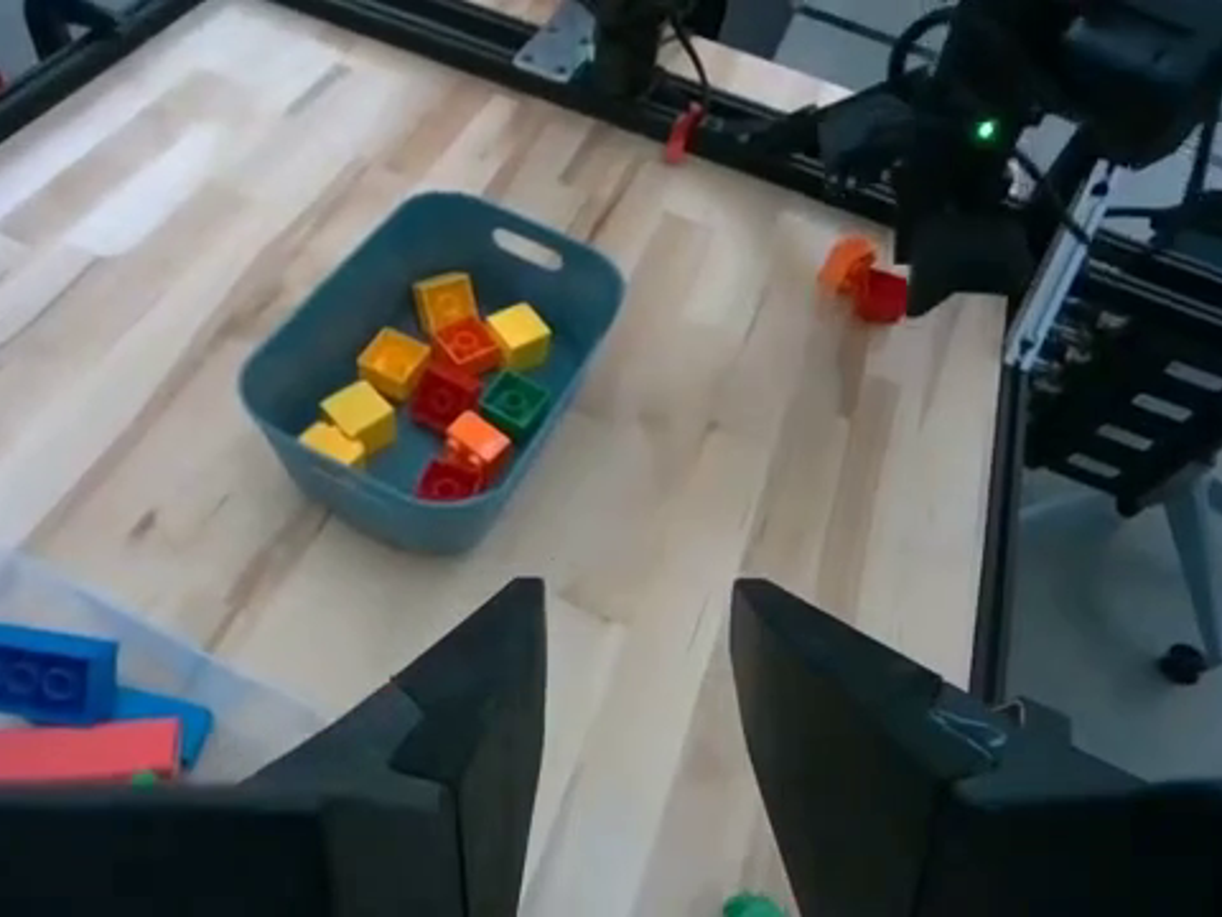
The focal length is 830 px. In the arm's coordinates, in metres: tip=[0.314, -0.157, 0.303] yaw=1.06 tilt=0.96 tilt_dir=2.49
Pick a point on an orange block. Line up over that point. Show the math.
Orange block: pixel (105, 752)
Going straight down, the gripper lands at: (455, 904)
Gap right in the picture ≈ -0.153 m
Gap up in the picture ≈ 0.051 m
Picture right, in the arm's axes = (cos(yaw), sin(yaw)) = (cos(1.06), sin(1.06)) = (0.489, 0.872)
Picture up, in the arm's axes = (-sin(yaw), cos(yaw)) = (-0.872, 0.489)
Move = gap right * picture right + gap up * picture up = -0.153 * (0.489, 0.872) + 0.051 * (-0.872, 0.489) = (-0.119, -0.108) m
Target = tip + move = (0.314, -0.157) + (-0.119, -0.108) = (0.195, -0.265) m
Length of the move = sqrt((-0.119)^2 + (-0.108)^2) = 0.161 m
Lined up before the move (within 0.02 m)? 0.161 >= 0.02, so no
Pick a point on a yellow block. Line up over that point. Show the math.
Yellow block: pixel (518, 327)
Going straight down, the gripper lands at: (455, 904)
Gap right in the picture ≈ 0.012 m
Gap up in the picture ≈ 0.315 m
Picture right, in the arm's axes = (cos(yaw), sin(yaw)) = (cos(1.06), sin(1.06)) = (0.489, 0.872)
Picture up, in the arm's axes = (-sin(yaw), cos(yaw)) = (-0.872, 0.489)
Move = gap right * picture right + gap up * picture up = 0.012 * (0.489, 0.872) + 0.315 * (-0.872, 0.489) = (-0.269, 0.164) m
Target = tip + move = (0.314, -0.157) + (-0.269, 0.164) = (0.045, 0.007) m
Length of the move = sqrt((-0.269)^2 + 0.164^2) = 0.315 m
Lined up before the move (within 0.02 m)? 0.315 >= 0.02, so no
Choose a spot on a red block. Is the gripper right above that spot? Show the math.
Red block: pixel (449, 390)
Going straight down, the gripper lands at: (455, 904)
Gap right in the picture ≈ -0.025 m
Gap up in the picture ≈ 0.266 m
Picture right, in the arm's axes = (cos(yaw), sin(yaw)) = (cos(1.06), sin(1.06)) = (0.489, 0.872)
Picture up, in the arm's axes = (-sin(yaw), cos(yaw)) = (-0.872, 0.489)
Move = gap right * picture right + gap up * picture up = -0.025 * (0.489, 0.872) + 0.266 * (-0.872, 0.489) = (-0.244, 0.108) m
Target = tip + move = (0.314, -0.157) + (-0.244, 0.108) = (0.070, -0.049) m
Length of the move = sqrt((-0.244)^2 + 0.108^2) = 0.267 m
Lined up (within 0.02 m)? 0.267 >= 0.02, so no
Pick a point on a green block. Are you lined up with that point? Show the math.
Green block: pixel (512, 398)
Going straight down, the gripper lands at: (455, 904)
Gap right in the picture ≈ 0.013 m
Gap up in the picture ≈ 0.267 m
Picture right, in the arm's axes = (cos(yaw), sin(yaw)) = (cos(1.06), sin(1.06)) = (0.489, 0.872)
Picture up, in the arm's axes = (-sin(yaw), cos(yaw)) = (-0.872, 0.489)
Move = gap right * picture right + gap up * picture up = 0.013 * (0.489, 0.872) + 0.267 * (-0.872, 0.489) = (-0.226, 0.142) m
Target = tip + move = (0.314, -0.157) + (-0.226, 0.142) = (0.088, -0.015) m
Length of the move = sqrt((-0.226)^2 + 0.142^2) = 0.267 m
Lined up (within 0.02 m)? 0.267 >= 0.02, so no
